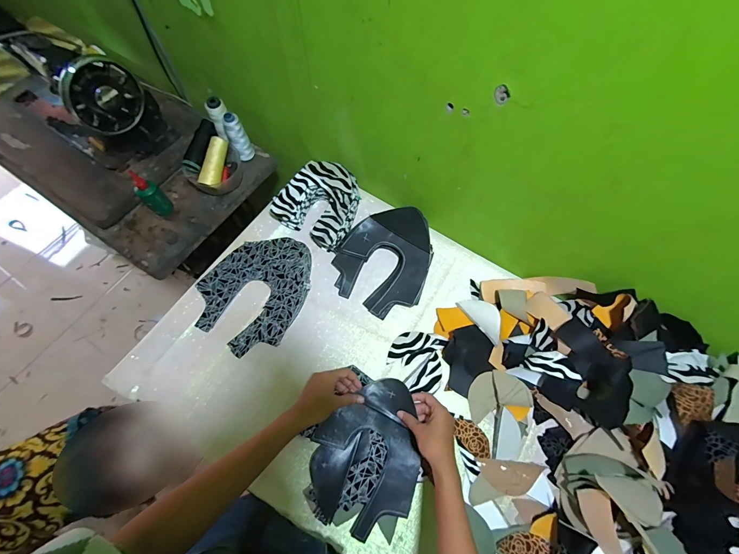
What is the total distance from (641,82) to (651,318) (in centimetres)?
37.1

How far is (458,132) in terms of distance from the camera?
0.483 metres

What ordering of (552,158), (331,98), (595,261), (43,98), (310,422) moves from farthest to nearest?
(43,98)
(331,98)
(595,261)
(310,422)
(552,158)

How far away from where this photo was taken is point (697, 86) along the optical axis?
0.966ft

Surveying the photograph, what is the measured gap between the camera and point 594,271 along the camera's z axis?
1.802ft

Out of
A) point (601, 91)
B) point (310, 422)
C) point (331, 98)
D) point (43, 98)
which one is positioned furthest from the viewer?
point (43, 98)

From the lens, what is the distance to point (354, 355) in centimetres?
60.8

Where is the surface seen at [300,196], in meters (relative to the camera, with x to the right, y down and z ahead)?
(-0.144, -0.170, 0.673)

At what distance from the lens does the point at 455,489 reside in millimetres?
424

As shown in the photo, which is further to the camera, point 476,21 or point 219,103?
point 219,103

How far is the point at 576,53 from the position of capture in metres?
0.328

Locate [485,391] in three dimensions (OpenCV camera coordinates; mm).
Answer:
(208, 205, 572)

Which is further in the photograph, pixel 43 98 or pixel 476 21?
pixel 43 98

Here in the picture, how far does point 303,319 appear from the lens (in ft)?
2.082

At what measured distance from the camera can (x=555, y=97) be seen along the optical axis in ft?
1.207

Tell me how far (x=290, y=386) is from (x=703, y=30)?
67.0cm

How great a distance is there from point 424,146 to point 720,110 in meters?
0.349

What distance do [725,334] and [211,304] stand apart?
870mm

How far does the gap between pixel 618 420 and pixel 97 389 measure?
5.240 feet

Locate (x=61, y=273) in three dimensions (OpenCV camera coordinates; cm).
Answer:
(-132.4, -1.6, 138.1)

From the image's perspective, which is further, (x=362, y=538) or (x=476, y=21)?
(x=362, y=538)

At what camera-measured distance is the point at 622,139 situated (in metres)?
0.359

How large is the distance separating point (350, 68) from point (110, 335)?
143.7 centimetres
